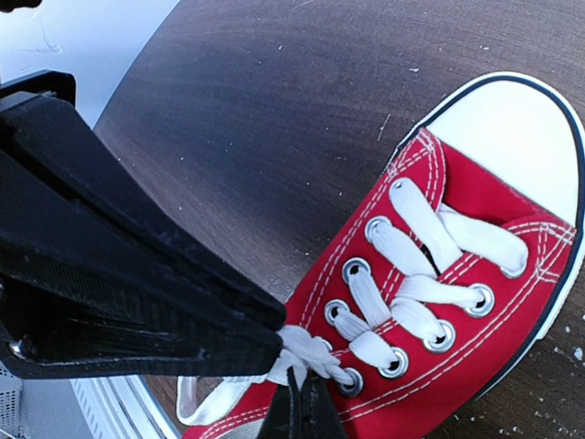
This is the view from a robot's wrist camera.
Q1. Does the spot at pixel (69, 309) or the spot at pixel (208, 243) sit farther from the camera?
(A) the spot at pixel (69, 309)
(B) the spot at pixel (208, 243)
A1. (B)

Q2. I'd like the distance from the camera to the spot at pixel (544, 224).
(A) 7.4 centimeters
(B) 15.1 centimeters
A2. (A)

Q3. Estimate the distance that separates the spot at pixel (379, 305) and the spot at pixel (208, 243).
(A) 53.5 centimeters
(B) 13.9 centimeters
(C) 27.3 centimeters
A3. (B)

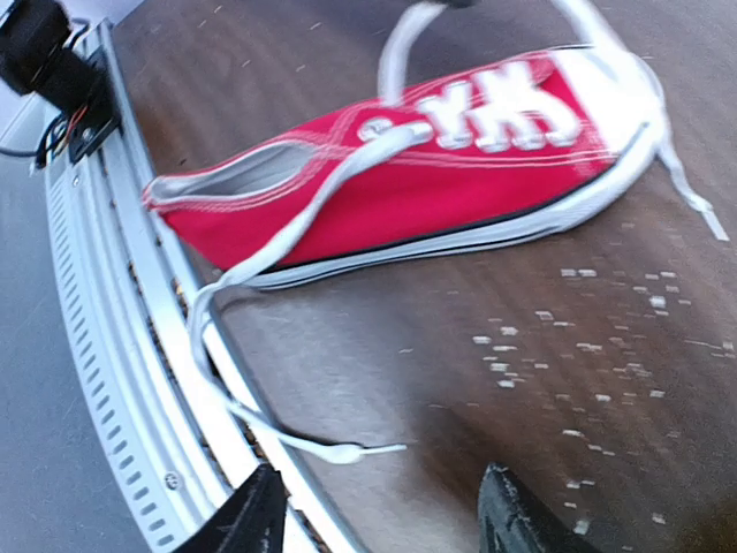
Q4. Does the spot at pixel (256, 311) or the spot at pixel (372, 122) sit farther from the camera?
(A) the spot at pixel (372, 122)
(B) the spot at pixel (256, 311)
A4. (B)

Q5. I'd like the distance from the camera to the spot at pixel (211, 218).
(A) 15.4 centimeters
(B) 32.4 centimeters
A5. (A)

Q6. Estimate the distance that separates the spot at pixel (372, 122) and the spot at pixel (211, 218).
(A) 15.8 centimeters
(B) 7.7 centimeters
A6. (B)

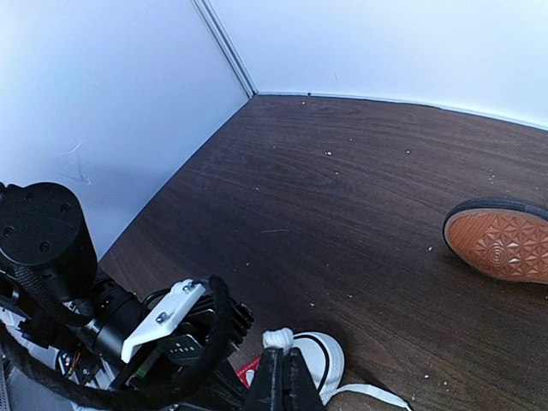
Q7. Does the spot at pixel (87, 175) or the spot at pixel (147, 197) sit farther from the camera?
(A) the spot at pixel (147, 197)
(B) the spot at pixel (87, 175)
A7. (A)

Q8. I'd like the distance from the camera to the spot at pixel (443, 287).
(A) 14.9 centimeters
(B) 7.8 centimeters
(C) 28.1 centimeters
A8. (C)

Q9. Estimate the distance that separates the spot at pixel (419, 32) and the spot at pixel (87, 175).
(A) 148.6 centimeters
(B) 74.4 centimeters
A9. (B)

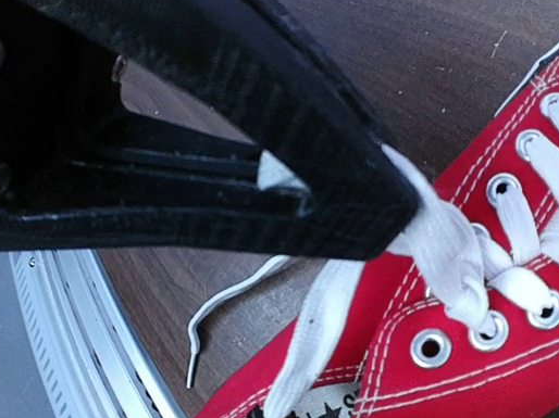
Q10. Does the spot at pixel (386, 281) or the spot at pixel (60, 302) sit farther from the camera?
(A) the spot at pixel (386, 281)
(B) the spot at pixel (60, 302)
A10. (B)

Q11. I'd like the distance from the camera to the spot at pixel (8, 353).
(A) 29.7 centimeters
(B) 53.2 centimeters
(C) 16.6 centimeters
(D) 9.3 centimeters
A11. (A)

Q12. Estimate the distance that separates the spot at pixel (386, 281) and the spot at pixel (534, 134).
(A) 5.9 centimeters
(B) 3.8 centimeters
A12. (A)

